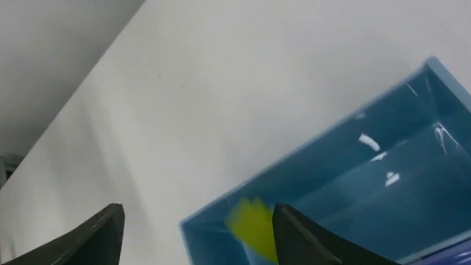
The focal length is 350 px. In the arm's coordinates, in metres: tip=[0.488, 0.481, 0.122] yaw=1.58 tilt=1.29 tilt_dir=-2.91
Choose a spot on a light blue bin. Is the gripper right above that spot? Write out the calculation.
Light blue bin: at (390, 179)
Where the gripper would land: (254, 226)
Offset right in the image ≈ 0.058 m
Offset up in the image ≈ 0.033 m
Image right, in the arm's axes = (cos(yaw), sin(yaw)) = (cos(1.58), sin(1.58)) = (-0.009, 1.000)
Image up, in the arm's axes = (-sin(yaw), cos(yaw)) = (-1.000, -0.009)
Move = offset right * image right + offset up * image up = 0.058 * (-0.009, 1.000) + 0.033 * (-1.000, -0.009) = (-0.034, 0.058) m
Target = tip + move = (0.488, 0.481) + (-0.034, 0.058) = (0.454, 0.539) m
Distance to move = sqrt((-0.034)^2 + 0.058^2) = 0.067 m
Lined up (within 0.02 m)? 0.067 >= 0.02, so no
